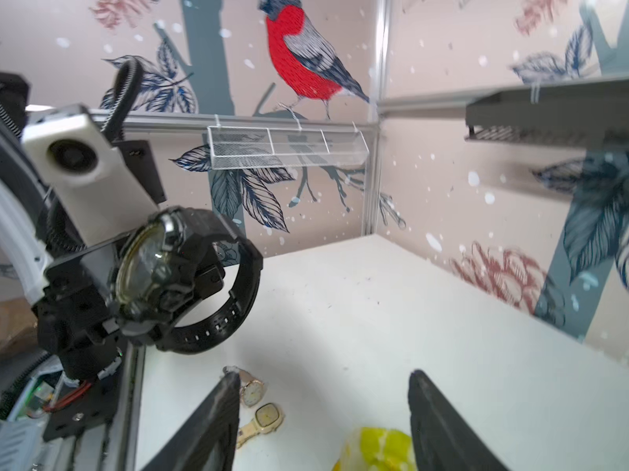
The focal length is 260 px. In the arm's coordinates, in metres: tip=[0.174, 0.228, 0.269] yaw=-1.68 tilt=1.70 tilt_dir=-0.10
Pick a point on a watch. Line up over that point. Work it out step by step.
Watch: pixel (252, 386)
Spot straight below the gripper: below the picture
Error right in the picture ≈ -0.099 m
Error up in the picture ≈ 0.226 m
Picture right, in the arm's axes = (cos(yaw), sin(yaw)) = (cos(-1.68), sin(-1.68)) = (-0.109, -0.994)
Picture up, in the arm's axes = (-sin(yaw), cos(yaw)) = (0.994, -0.109)
Move = error right · picture right + error up · picture up = -0.099 · (-0.109, -0.994) + 0.226 · (0.994, -0.109) = (0.235, 0.074) m
Goal = tip + move = (0.174, 0.228) + (0.235, 0.074) = (0.409, 0.302) m
Length of the move = √(0.235² + 0.074²) = 0.246 m
Lined up to begin with (within 0.02 m)? 0.246 ≥ 0.02, so no
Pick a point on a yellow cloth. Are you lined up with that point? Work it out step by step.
Yellow cloth: pixel (378, 448)
Spot straight below the gripper: below the picture
Error right in the picture ≈ 0.056 m
Error up in the picture ≈ 0.097 m
Picture right, in the arm's axes = (cos(yaw), sin(yaw)) = (cos(-1.68), sin(-1.68)) = (-0.109, -0.994)
Picture up, in the arm's axes = (-sin(yaw), cos(yaw)) = (0.994, -0.109)
Move = error right · picture right + error up · picture up = 0.056 · (-0.109, -0.994) + 0.097 · (0.994, -0.109) = (0.090, -0.066) m
Goal = tip + move = (0.174, 0.228) + (0.090, -0.066) = (0.264, 0.162) m
Length of the move = √(0.090² + (-0.066)²) = 0.112 m
Lined up (within 0.02 m)? 0.112 ≥ 0.02, so no
